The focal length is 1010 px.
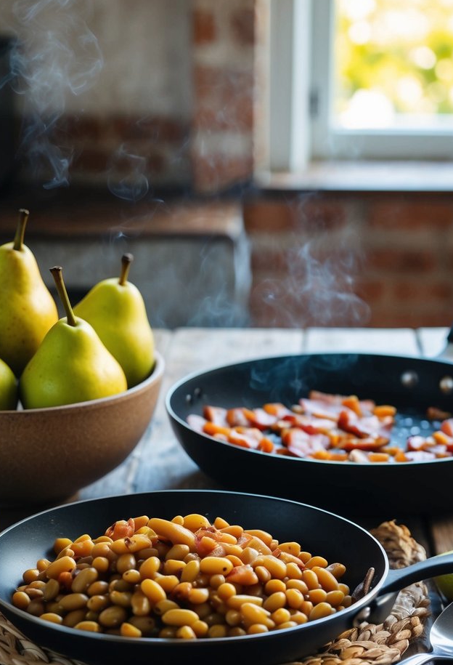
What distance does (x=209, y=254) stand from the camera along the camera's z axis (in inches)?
98.3

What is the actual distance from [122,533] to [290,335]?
1.01m

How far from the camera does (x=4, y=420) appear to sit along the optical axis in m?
1.01

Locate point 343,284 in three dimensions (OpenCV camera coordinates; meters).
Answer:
(0.33, -0.13, 2.86)

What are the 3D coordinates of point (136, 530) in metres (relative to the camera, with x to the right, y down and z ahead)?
(-0.08, 0.17, 0.86)

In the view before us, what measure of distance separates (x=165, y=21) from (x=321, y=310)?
0.93 meters

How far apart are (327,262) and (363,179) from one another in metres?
0.25

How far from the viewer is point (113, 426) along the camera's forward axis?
106 cm

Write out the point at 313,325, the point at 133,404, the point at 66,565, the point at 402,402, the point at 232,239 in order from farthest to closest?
1. the point at 313,325
2. the point at 232,239
3. the point at 402,402
4. the point at 133,404
5. the point at 66,565

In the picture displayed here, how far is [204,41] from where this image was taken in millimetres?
2705

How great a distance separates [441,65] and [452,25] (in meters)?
0.11

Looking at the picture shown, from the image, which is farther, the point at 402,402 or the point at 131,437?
the point at 402,402

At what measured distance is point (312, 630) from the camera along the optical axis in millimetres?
724

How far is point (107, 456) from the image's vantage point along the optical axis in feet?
3.54

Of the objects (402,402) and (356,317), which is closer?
(402,402)

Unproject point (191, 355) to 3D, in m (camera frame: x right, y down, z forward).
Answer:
(-0.06, 0.04, 1.70)

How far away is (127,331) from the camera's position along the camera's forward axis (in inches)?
45.4

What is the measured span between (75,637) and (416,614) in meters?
0.31

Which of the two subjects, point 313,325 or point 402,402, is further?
point 313,325

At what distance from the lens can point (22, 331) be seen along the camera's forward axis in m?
1.10

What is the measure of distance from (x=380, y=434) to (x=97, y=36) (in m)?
1.95

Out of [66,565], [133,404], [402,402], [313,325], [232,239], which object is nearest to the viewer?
[66,565]

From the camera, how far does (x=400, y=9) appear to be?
2.99 metres
